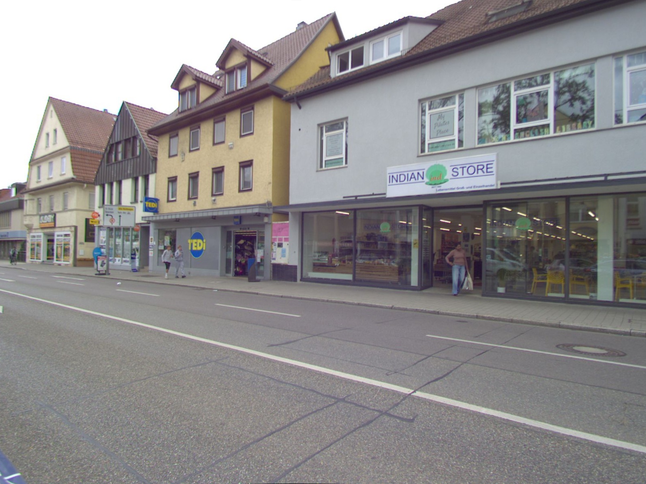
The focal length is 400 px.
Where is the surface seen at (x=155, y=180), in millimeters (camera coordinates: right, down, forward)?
(-10649, -3777, 25037)

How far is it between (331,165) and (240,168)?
18.7ft

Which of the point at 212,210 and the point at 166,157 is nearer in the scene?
the point at 212,210

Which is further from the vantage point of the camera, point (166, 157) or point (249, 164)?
point (166, 157)

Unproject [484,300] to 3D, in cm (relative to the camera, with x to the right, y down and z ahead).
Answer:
(464, 163, 1194)

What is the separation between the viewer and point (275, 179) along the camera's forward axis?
18.8m

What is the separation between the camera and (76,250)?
3265 cm

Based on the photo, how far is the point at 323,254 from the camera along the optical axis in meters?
17.7

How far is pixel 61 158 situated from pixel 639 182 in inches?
1576

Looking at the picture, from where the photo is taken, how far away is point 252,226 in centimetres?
1974

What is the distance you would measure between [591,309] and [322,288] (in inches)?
317

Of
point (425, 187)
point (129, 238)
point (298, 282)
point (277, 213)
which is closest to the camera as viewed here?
point (425, 187)

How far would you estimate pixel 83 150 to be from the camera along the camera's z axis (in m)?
33.8

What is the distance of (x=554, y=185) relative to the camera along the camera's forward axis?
425 inches

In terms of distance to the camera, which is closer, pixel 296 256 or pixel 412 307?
pixel 412 307

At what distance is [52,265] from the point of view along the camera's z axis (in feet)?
115

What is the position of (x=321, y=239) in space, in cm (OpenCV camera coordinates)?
(-6, -9, 1872)

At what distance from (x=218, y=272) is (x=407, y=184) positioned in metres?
11.6

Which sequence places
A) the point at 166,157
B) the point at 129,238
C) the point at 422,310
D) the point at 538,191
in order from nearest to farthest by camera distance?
the point at 422,310 → the point at 538,191 → the point at 166,157 → the point at 129,238

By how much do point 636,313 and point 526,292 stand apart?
131 inches

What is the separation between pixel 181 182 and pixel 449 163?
16220 millimetres

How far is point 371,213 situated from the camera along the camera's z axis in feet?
54.8

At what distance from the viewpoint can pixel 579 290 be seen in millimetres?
11426
